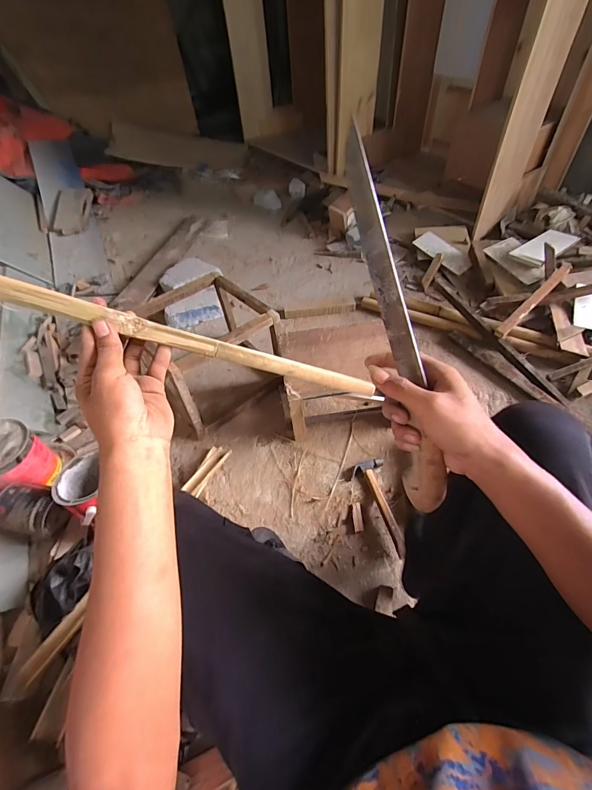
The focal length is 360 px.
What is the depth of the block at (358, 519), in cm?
88.2
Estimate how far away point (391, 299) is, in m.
0.32
